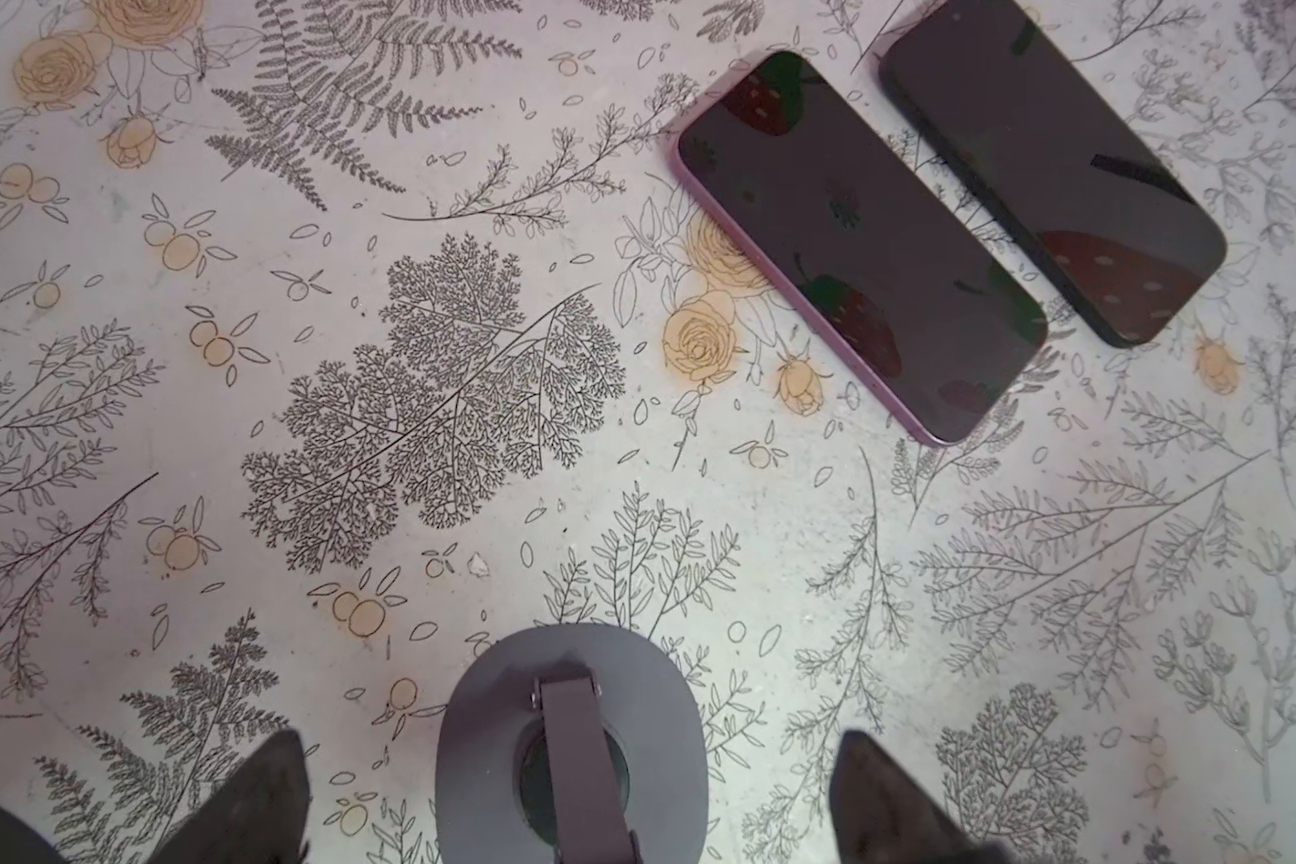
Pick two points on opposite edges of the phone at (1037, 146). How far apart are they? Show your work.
Actual span ~ 14.1 cm
Opposite edges: (922, 20), (1182, 306)
Span in pixels = sqrt((1182 - 922)**2 + (306 - 20)**2) = 387 px
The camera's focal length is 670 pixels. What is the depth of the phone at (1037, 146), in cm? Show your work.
Distance from the camera = focal length * actual span / span in pixels = 670 * 14.1 / 387 = 24.4 cm
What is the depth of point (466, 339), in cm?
22.6
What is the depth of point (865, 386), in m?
0.24
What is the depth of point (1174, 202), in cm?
26.0
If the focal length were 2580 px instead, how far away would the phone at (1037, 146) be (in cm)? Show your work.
Distance from the camera = focal length * actual span / span in pixels = 2580 * 14.1 / 387 = 94.0 cm
